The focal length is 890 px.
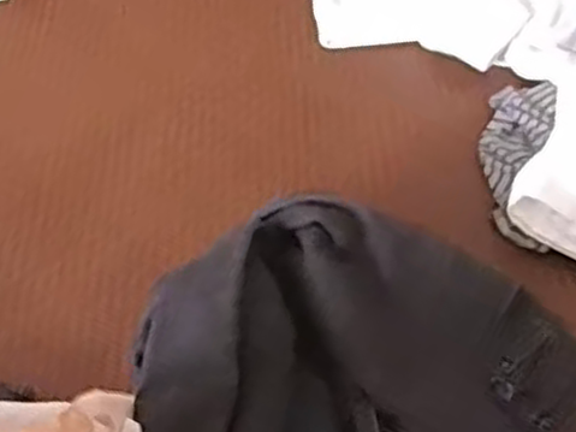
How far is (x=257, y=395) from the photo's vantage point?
0.611 metres

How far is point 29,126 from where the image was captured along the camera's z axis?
0.868m

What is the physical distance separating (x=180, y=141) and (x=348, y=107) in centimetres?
17.0

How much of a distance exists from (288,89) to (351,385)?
0.371 metres

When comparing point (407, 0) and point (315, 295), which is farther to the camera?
point (407, 0)

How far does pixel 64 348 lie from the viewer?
71.5 centimetres

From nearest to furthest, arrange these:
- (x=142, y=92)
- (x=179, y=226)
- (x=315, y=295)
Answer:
1. (x=315, y=295)
2. (x=179, y=226)
3. (x=142, y=92)

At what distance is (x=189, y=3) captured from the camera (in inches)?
39.53

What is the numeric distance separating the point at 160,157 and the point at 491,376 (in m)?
0.378

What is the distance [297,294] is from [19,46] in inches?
19.42

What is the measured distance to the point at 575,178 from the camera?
75.2 centimetres

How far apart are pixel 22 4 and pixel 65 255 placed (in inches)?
15.42

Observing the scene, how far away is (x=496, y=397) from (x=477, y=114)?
34.0 cm

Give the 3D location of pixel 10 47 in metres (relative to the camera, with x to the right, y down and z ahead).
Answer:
(-0.307, -0.185, 0.959)

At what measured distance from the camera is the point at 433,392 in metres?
0.622

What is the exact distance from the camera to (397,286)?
0.661 metres

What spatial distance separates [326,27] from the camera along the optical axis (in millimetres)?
962

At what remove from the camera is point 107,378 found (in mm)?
707

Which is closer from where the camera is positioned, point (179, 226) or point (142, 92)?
point (179, 226)

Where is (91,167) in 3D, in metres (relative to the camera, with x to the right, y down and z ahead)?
(-0.187, -0.046, 0.834)

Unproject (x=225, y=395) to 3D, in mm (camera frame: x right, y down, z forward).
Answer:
(-43, 120, 602)

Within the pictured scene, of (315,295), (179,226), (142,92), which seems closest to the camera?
(315,295)
